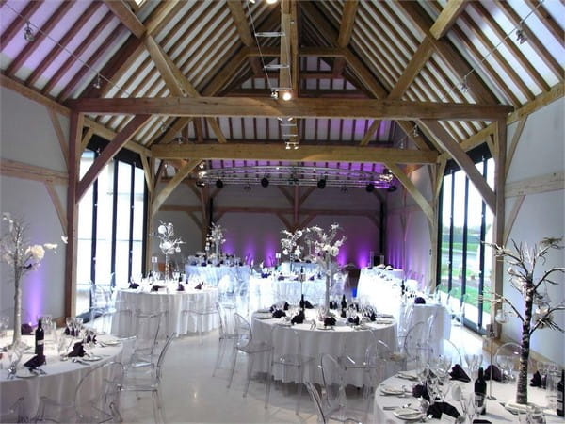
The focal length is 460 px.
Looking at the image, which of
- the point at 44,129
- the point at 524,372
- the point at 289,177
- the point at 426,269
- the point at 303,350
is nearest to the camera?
the point at 524,372

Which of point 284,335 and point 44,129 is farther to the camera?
point 44,129

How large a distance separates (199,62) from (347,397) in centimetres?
817

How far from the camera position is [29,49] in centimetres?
657

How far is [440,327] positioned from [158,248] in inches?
538

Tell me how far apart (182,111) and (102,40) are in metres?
1.75

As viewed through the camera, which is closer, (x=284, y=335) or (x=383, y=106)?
(x=284, y=335)

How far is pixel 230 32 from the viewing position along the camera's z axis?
10766 mm

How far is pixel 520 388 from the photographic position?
346 cm

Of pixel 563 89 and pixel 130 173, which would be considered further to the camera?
pixel 130 173

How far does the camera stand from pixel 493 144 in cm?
870

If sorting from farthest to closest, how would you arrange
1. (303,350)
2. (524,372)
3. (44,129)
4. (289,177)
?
(289,177) > (44,129) > (303,350) > (524,372)

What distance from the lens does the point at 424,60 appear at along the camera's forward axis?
8609 mm

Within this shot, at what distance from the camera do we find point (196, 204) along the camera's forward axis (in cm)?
2058

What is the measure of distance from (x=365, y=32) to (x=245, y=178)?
9317 millimetres

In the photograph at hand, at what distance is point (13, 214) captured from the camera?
703cm

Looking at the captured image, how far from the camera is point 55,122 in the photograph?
26.4ft

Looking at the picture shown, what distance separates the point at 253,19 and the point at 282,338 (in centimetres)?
815

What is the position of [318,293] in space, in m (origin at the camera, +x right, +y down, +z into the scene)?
(0.80, 1.79, 10.20)

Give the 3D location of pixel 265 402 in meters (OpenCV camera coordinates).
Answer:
(-0.20, 2.20, 5.36)

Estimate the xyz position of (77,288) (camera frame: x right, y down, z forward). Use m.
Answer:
(-4.35, 1.63, 9.88)

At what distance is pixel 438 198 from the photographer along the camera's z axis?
511 inches

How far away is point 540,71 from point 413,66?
2.57 m
